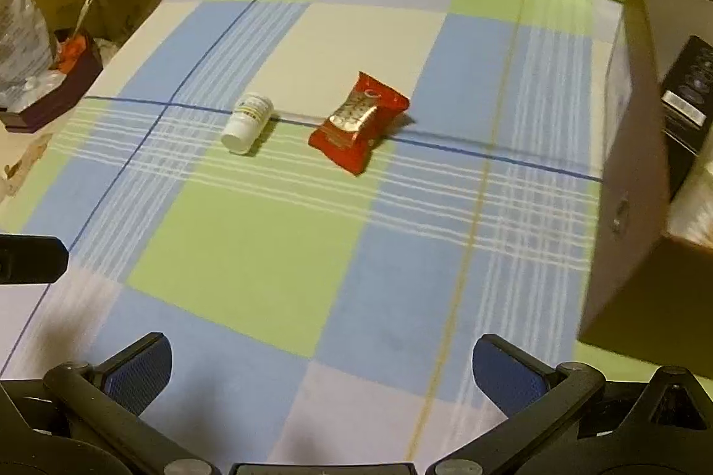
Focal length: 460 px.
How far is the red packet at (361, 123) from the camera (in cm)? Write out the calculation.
Real size ≈ 3.6 cm
Edge pixels: (339, 107), (380, 137)
Apparent size = √((380 − 339)² + (137 − 107)²) = 51 px
Depth = focal length × real size / apparent size = 460 × 3.6 / 51 = 32.5 cm
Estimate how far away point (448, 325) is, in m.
0.249
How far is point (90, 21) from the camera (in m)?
0.976
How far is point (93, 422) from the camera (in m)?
0.066
